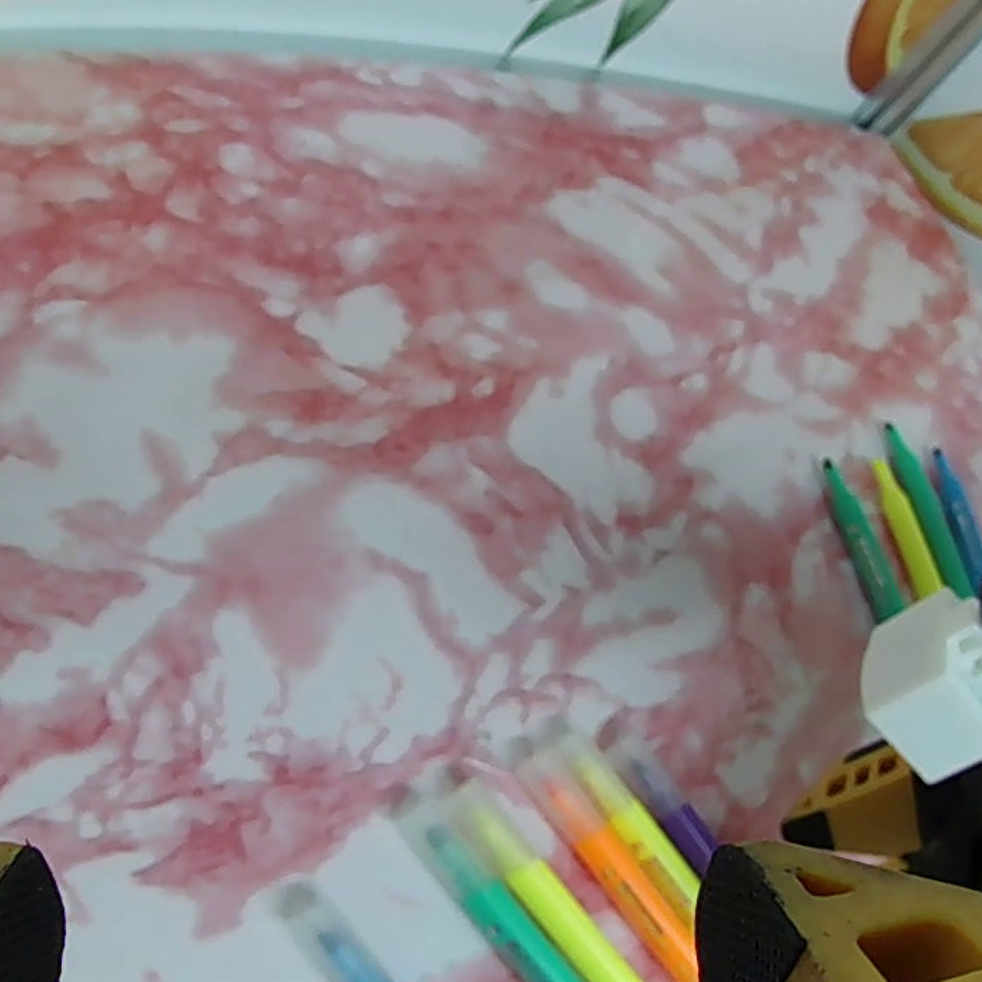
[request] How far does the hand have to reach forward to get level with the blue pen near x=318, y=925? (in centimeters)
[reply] 11.4 centimeters or so.
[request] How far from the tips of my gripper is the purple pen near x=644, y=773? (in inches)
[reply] 11.3 inches.
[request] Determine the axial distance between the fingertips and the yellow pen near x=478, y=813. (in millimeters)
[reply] 153 millimeters or so.
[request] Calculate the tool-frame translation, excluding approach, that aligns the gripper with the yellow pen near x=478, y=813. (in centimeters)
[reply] Shift 4.7 centimeters to the right and 17.5 centimeters down.
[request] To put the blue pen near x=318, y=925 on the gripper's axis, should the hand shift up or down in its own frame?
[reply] To aim directly at the blue pen near x=318, y=925, the end effector must shift, in its own frame, down.
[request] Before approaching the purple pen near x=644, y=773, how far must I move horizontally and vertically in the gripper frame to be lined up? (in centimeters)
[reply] The sideways and vertical offset from the gripper's axis to the purple pen near x=644, y=773 is 11.6 centimeters to the right and 19.2 centimeters down.
